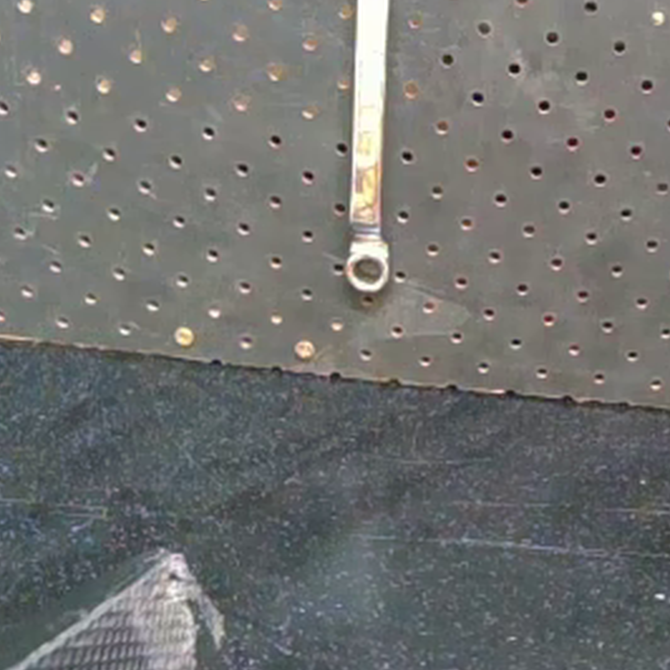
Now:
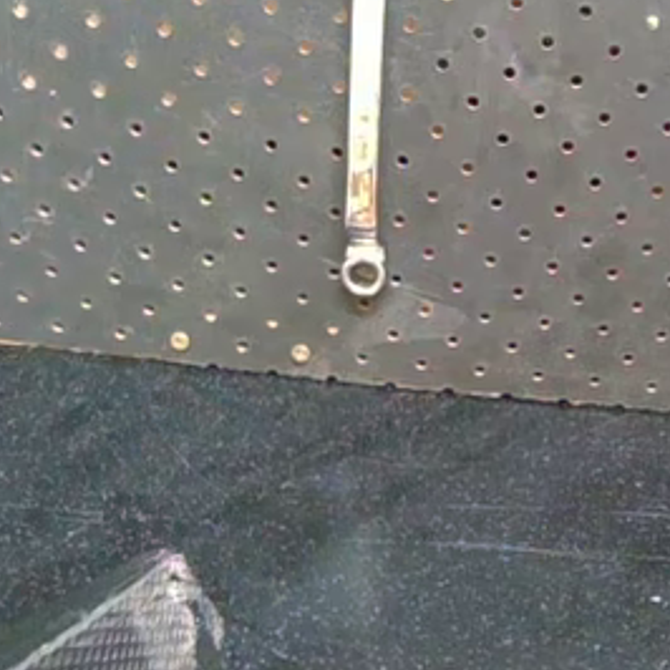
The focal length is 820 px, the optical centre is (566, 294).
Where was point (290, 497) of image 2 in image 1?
[294, 493]
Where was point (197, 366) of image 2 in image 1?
[201, 362]
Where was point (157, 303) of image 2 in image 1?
[161, 299]
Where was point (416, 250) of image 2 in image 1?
[420, 246]
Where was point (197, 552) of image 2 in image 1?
[200, 549]
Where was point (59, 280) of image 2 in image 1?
[63, 276]
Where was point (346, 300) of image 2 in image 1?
[350, 297]
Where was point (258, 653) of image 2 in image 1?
[261, 649]
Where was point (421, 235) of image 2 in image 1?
[426, 231]
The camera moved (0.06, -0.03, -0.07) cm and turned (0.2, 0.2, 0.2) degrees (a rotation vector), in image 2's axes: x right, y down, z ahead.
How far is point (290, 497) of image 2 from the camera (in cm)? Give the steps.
Same point in image 1: (294, 493)
Lens distortion: small
Corrected for the turn = (294, 493) rotated by (-0.2, -0.2, -0.2) degrees = (291, 497)
Disparity in x = 291 - 290 = 1 px, too small to triangulate
Depth ≈ 30.6 cm
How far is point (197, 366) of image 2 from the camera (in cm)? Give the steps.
Same point in image 1: (201, 362)
Lens distortion: small
Corrected for the turn = (201, 362) rotated by (-0.2, -0.2, -0.2) degrees = (198, 366)
Disparity in x = 198 - 197 = 1 px, too small to triangulate
Depth ≈ 36.4 cm
